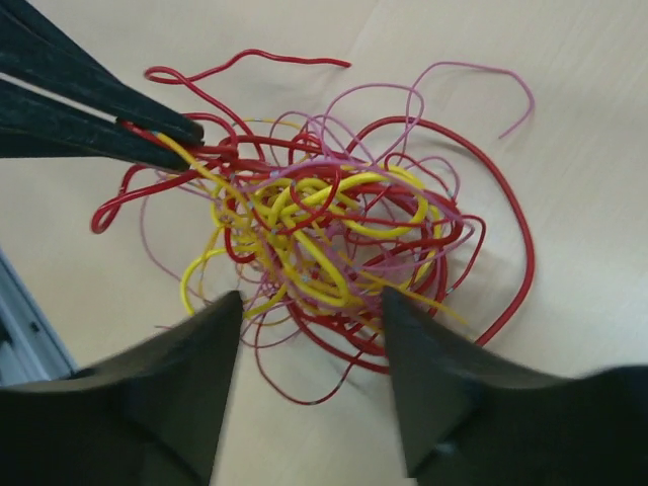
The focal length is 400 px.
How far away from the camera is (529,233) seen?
16.8 cm

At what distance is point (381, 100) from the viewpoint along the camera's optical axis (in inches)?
8.53

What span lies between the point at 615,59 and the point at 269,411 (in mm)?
232

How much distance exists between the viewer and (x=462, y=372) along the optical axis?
7.2 centimetres

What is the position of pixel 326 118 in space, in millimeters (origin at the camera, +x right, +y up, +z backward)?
(0, 73, -231)

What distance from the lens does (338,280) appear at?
0.132m

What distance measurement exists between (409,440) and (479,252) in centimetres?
10.2

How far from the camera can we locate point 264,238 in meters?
0.135

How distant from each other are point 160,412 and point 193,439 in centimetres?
2.2

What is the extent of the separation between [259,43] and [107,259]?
0.194m

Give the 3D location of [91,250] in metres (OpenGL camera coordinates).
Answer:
(-0.186, -0.004, -0.315)

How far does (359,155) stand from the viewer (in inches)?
8.51

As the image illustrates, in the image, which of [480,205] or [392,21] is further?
[392,21]

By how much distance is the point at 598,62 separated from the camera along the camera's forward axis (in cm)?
17.0

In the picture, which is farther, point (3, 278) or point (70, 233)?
point (3, 278)

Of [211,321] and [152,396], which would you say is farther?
[211,321]

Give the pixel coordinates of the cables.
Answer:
(324, 233)

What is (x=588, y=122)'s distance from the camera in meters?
0.168
